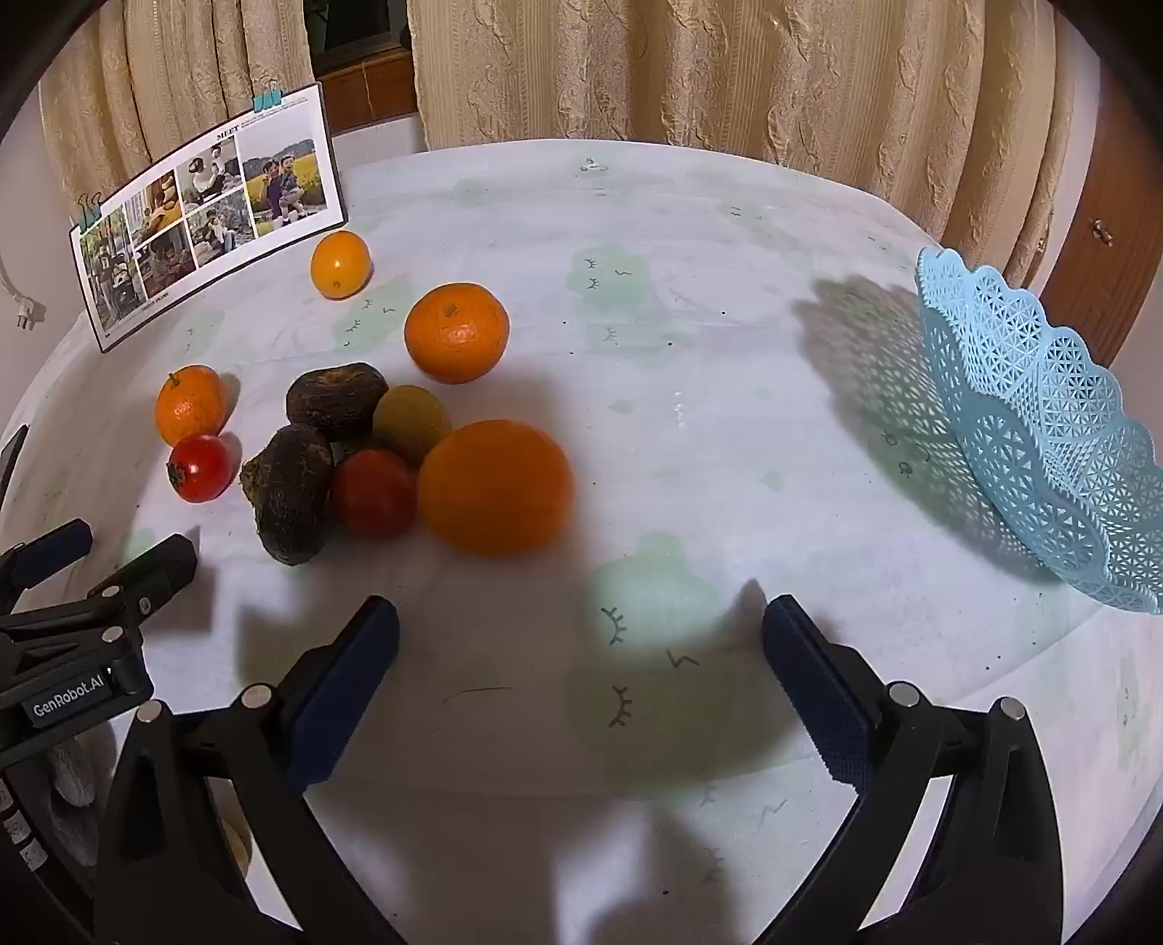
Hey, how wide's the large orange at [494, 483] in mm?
Somewhere near 40 millimetres.
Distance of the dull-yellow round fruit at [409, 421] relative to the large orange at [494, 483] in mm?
Looks like 46 millimetres.
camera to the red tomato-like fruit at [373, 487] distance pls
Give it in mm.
117 millimetres, roughly.
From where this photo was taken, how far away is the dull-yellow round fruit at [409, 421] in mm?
132 millimetres from the camera.
